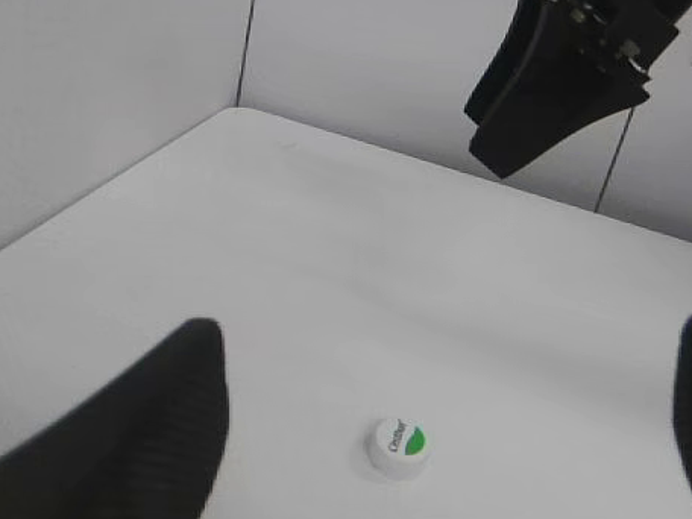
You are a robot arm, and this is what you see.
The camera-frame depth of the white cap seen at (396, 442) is 38.0cm.
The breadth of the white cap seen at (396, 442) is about 3.1cm.
